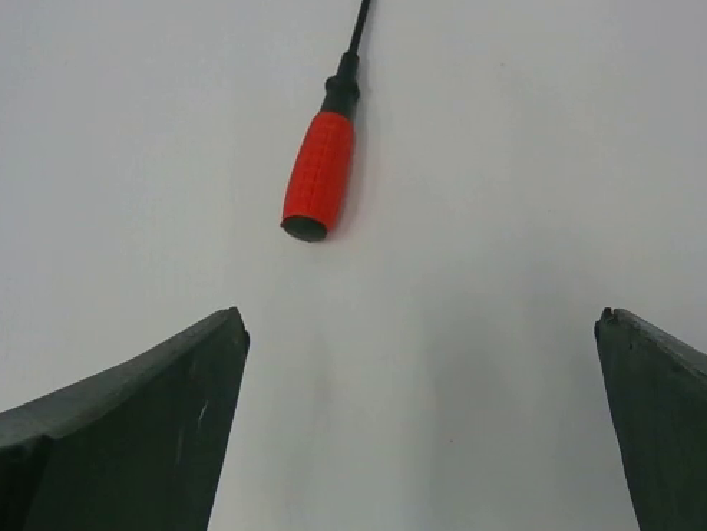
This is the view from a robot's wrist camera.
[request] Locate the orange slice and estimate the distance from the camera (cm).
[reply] Orange slice not found.
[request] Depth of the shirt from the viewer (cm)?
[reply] Shirt not found.
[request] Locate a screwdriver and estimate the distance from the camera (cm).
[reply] (324, 149), 26.0 cm
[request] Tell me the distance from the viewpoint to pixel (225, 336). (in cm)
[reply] 13.9
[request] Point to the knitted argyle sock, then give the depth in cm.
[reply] No knitted argyle sock in this image.
